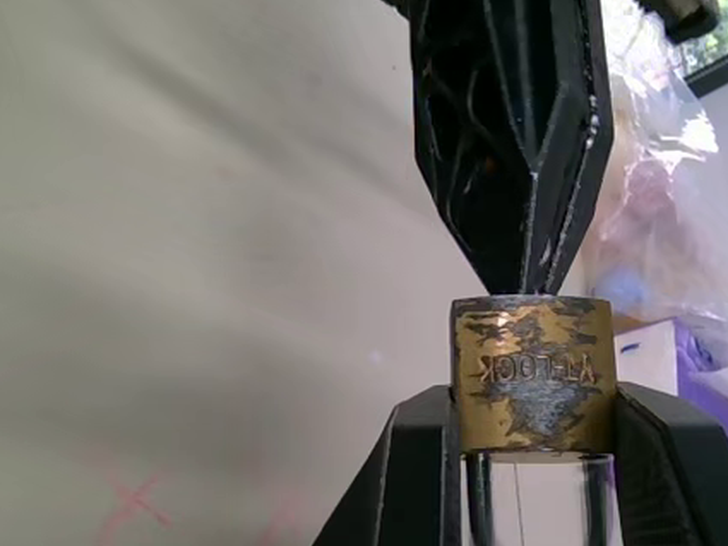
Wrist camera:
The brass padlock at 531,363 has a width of 2.3 cm.
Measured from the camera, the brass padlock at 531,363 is 9.6 cm away.
